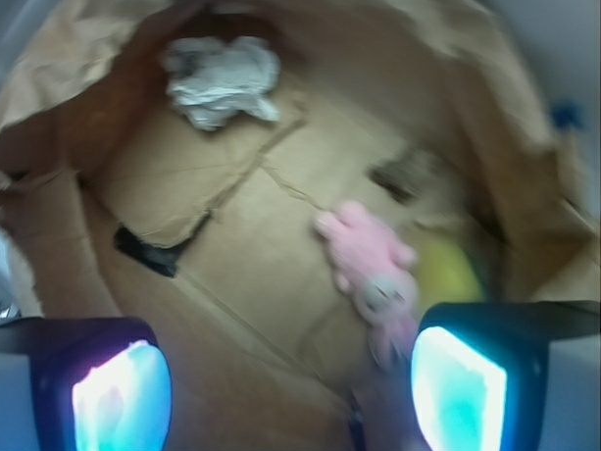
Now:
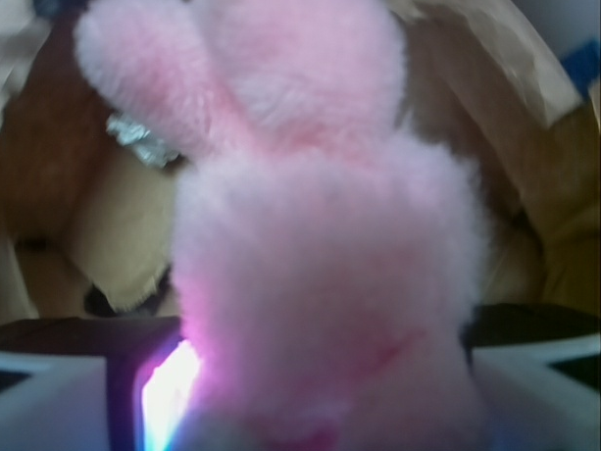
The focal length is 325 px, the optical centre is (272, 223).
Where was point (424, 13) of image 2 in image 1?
[455, 53]
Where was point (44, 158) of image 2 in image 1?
[95, 104]
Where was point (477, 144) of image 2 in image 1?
[470, 158]
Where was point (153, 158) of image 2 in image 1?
[207, 121]
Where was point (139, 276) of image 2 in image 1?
[172, 223]
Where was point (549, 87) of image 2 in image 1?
[535, 128]
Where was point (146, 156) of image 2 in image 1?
[201, 118]
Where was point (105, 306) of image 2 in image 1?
[135, 244]
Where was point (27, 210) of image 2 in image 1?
[70, 149]
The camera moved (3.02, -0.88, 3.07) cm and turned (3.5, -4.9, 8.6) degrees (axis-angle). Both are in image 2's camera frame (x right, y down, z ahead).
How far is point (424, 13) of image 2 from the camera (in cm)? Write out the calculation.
Match in image 1: (455, 53)
Lens distortion: too large to triangulate
Depth ≈ 9.9 cm
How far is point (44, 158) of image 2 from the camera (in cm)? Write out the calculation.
Match in image 1: (95, 104)
Lens distortion: too large to triangulate
Depth ≈ 18.5 cm
